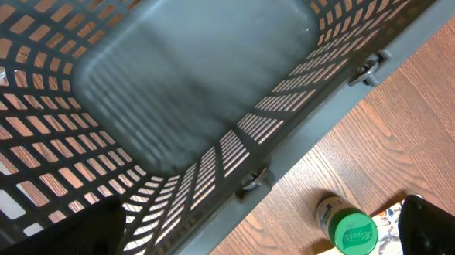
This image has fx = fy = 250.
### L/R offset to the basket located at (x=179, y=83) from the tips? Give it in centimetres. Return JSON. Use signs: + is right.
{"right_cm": -10.8}

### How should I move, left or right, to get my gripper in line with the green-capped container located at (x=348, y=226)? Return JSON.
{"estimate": "right"}

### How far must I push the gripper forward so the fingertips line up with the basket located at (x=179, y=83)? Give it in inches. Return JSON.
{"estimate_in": 12.2}

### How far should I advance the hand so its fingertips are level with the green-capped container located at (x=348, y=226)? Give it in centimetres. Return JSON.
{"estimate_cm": 18.4}

